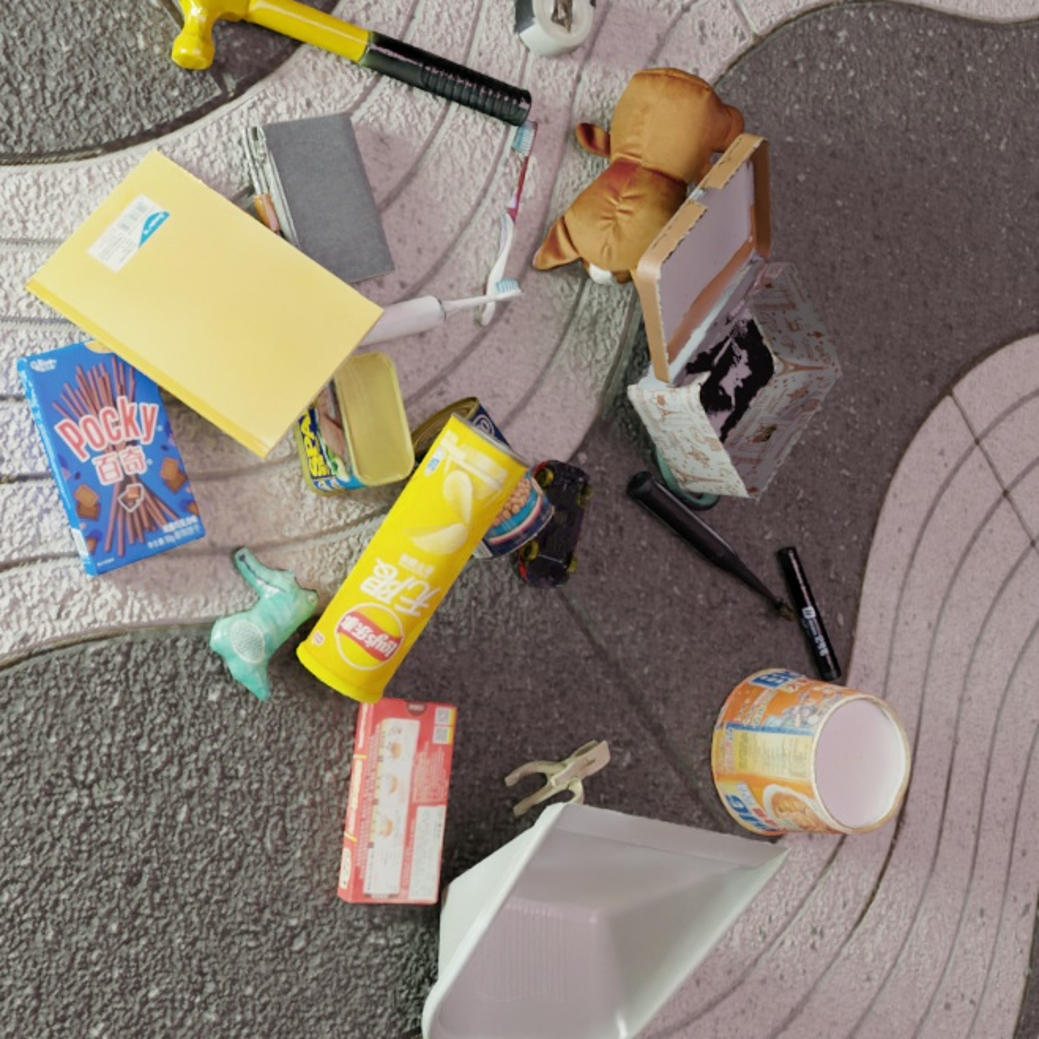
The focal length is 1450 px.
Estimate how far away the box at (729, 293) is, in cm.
119.3
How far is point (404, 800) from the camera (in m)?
1.09
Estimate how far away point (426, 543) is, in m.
1.02
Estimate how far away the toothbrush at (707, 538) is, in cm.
128.5
